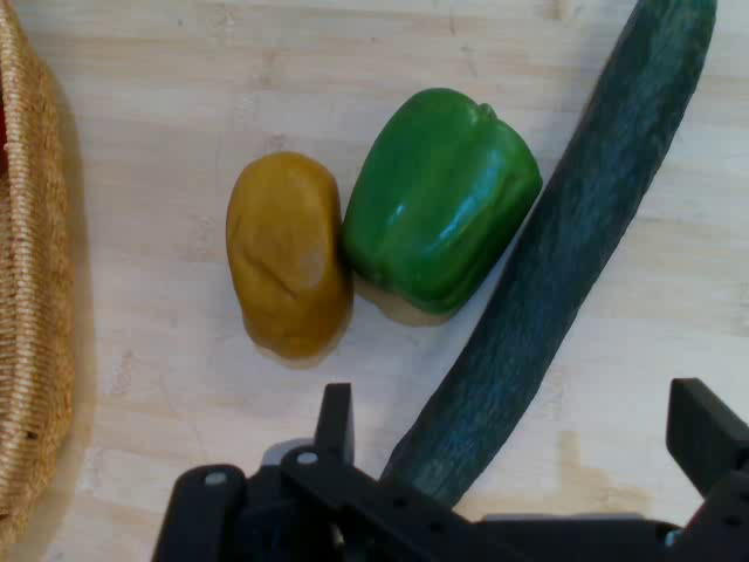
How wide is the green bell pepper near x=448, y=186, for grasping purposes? Around 6.8 centimeters across.
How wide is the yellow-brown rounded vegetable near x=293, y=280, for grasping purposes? Around 4.4 centimeters across.
